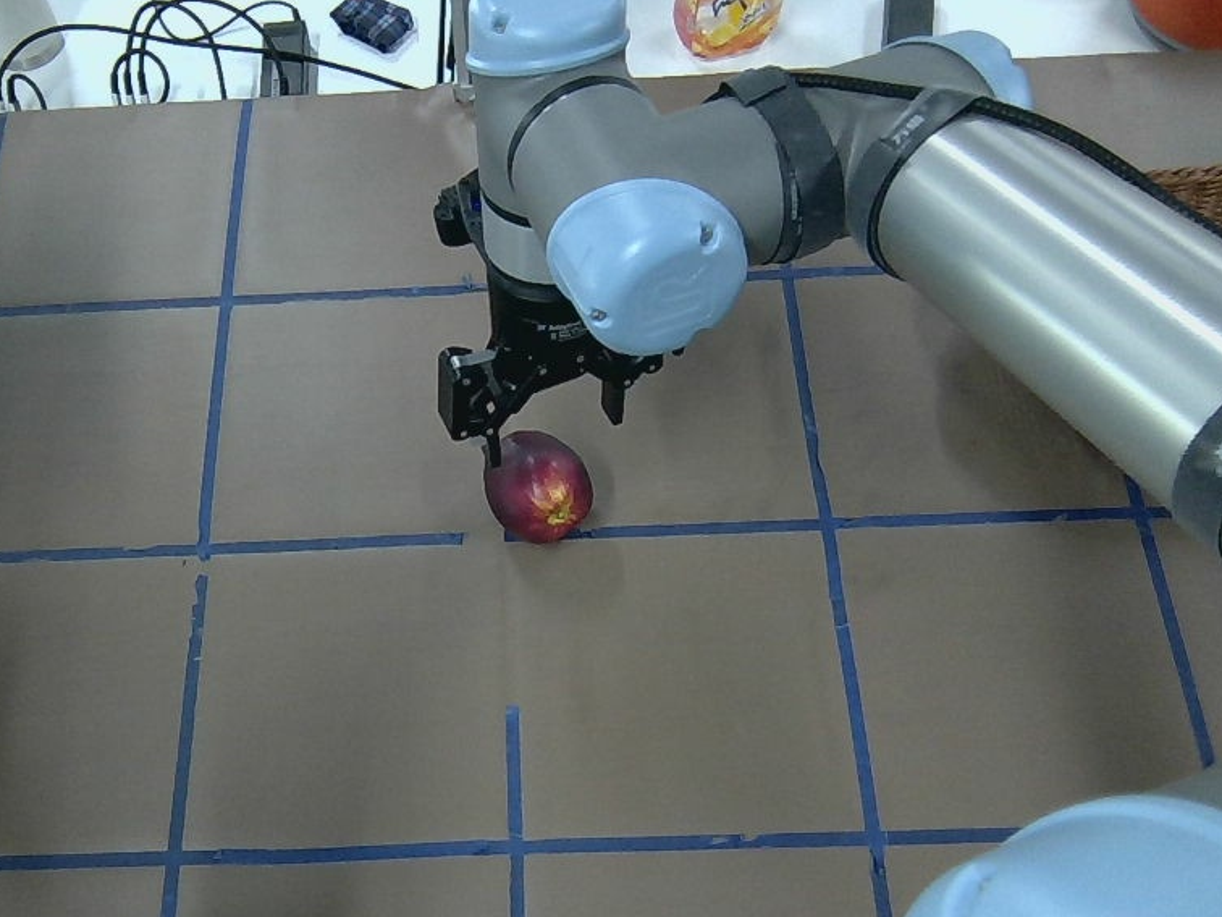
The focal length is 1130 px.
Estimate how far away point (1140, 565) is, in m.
0.84
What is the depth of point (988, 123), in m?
0.44
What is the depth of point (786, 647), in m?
0.84
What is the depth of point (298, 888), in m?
0.78
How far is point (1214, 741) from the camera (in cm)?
79.5
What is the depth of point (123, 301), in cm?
99.8
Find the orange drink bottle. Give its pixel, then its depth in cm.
(715, 16), 115.3 cm
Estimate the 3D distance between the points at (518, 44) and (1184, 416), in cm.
31.8
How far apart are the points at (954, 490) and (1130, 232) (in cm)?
51.9
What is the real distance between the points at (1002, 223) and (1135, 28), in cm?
98.8
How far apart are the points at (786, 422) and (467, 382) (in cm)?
33.1
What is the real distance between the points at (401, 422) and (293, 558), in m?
0.15
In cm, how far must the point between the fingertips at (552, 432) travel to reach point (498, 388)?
7.6
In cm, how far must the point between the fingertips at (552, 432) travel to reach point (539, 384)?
8.0
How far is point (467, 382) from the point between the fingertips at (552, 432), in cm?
11.2
